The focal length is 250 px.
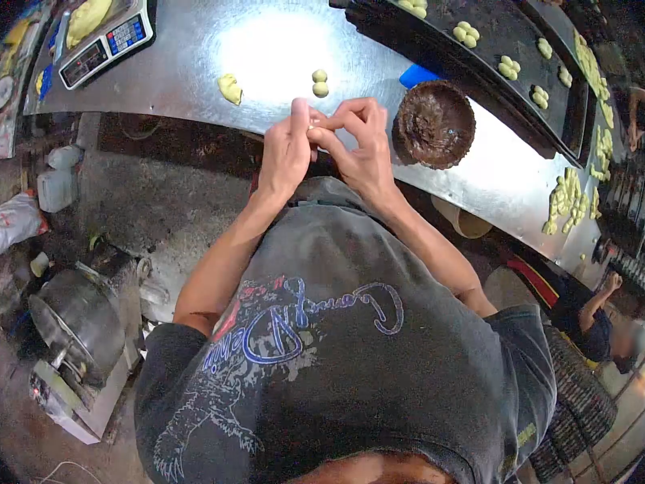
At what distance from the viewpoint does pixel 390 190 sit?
0.31 m

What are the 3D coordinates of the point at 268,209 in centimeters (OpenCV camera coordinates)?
(-6.8, -4.1, 30.6)

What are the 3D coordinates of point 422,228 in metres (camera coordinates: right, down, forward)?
(0.144, -0.019, 0.336)

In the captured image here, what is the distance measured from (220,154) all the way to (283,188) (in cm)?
116.6

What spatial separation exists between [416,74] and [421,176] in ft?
0.87

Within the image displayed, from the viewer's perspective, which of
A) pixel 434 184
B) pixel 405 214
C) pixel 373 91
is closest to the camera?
pixel 405 214

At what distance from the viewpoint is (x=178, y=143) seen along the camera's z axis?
3.715 ft

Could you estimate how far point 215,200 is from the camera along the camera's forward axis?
1.38 metres

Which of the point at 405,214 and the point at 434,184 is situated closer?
the point at 405,214

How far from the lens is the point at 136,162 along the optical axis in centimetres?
109.9

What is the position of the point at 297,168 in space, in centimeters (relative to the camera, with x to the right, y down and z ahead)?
(-2.9, -8.8, 28.8)

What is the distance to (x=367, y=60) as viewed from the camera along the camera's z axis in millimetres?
453

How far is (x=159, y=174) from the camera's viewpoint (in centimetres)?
118.1

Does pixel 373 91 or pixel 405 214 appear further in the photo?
pixel 373 91

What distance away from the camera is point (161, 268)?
4.697ft

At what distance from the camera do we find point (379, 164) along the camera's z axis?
28.1 centimetres

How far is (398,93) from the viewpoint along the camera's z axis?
1.590ft

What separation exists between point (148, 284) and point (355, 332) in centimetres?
178.3

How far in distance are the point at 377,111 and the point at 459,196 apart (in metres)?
0.47

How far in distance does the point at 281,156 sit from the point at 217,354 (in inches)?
8.75

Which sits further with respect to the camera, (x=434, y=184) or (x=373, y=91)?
(x=434, y=184)

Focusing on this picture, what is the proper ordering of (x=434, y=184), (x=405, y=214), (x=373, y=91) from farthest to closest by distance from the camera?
(x=434, y=184) → (x=373, y=91) → (x=405, y=214)

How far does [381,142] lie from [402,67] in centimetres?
36.5
